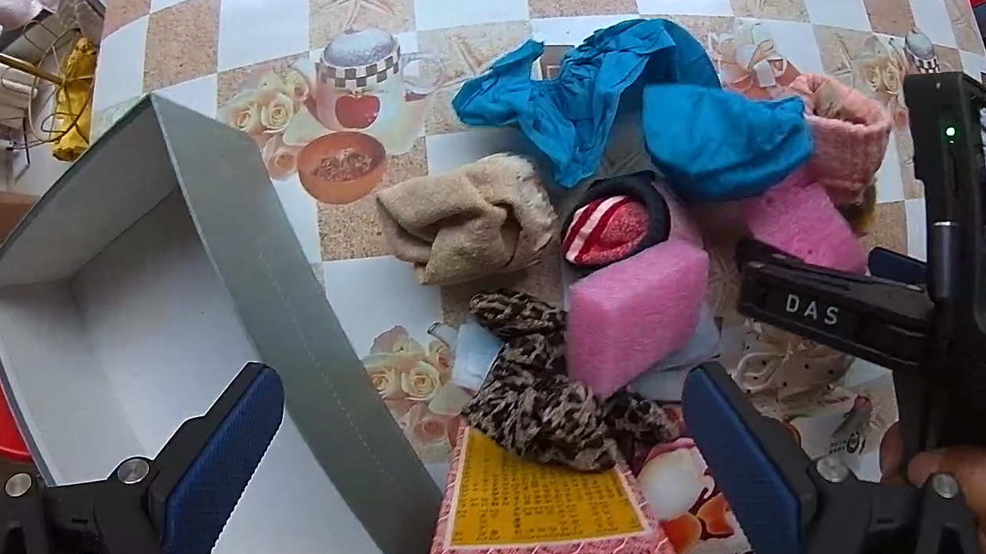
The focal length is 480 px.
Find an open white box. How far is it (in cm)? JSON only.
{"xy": [128, 345], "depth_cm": 26.2}
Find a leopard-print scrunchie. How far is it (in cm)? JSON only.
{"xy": [540, 384], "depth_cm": 17.3}
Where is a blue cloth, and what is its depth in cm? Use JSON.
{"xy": [721, 140], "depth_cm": 18.8}
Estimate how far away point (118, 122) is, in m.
0.166
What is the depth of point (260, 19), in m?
0.261
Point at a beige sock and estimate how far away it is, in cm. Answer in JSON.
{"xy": [470, 222], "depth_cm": 20.2}
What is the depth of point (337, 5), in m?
0.260
